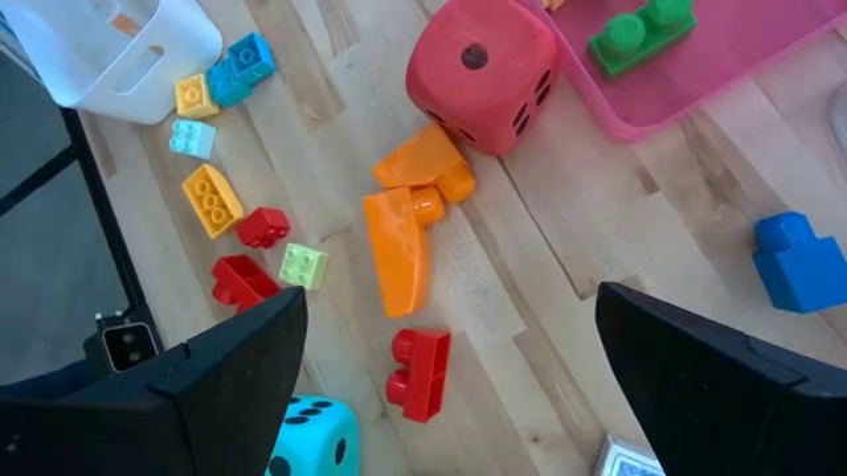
If a detector's box slid from the red die @ (483, 64) onto the blue brick @ (252, 57) by mistake, did it slide left or right? left
In a horizontally flipped copy of this photo, is the green brick @ (305, 262) to the left or right of the red die @ (483, 64)? right
Which direction, left or right, do you sweep the blue brick @ (252, 57) to get it farther from the gripper, as the camera sees it? left
Would a student be correct in claiming the camera is closer to the blue brick @ (252, 57) than to the red die @ (483, 64)? no
